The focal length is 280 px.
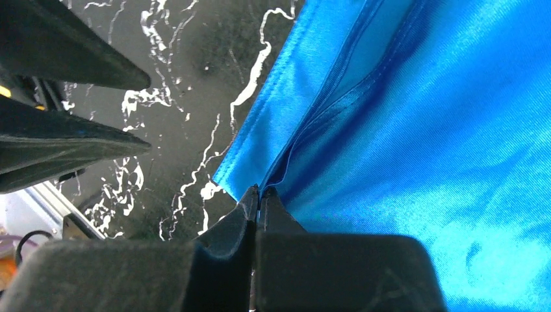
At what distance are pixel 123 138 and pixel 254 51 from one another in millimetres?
93

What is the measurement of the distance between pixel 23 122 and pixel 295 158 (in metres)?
0.131

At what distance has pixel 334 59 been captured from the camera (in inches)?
5.93

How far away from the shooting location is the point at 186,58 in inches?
8.01

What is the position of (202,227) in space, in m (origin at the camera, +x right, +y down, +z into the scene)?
(-0.068, 0.063, 0.259)

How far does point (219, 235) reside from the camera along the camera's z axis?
0.264ft

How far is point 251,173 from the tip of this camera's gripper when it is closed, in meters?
0.043

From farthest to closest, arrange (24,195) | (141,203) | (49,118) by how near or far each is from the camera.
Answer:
(24,195) → (141,203) → (49,118)

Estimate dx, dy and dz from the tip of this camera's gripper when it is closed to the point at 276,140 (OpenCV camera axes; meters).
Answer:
(0.008, -0.030, 0.032)

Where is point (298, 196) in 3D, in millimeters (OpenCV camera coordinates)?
(15, 25, 184)

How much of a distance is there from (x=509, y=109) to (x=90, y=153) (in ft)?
0.692

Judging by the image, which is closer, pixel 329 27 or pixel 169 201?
pixel 329 27

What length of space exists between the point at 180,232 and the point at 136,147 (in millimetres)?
140

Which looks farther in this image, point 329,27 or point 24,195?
point 24,195

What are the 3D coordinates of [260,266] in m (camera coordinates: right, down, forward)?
(-0.002, 0.014, 0.036)

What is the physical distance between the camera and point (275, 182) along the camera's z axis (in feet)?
0.588

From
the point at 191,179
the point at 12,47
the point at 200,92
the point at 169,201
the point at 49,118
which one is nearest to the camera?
the point at 49,118

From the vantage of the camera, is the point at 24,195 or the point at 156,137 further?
the point at 24,195

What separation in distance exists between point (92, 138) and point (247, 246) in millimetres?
104

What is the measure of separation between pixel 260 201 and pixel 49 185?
1.293ft

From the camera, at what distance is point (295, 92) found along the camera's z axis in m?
0.168

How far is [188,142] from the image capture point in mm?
230

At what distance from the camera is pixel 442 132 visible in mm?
141

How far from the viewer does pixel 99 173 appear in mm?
312

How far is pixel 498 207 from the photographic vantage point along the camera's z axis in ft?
0.467

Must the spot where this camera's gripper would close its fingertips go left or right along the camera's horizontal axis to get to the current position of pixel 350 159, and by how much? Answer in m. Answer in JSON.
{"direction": "right", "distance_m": 0.051}

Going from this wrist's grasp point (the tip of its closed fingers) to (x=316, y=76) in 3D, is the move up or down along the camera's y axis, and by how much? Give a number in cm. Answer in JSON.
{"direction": "up", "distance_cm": 6.4}
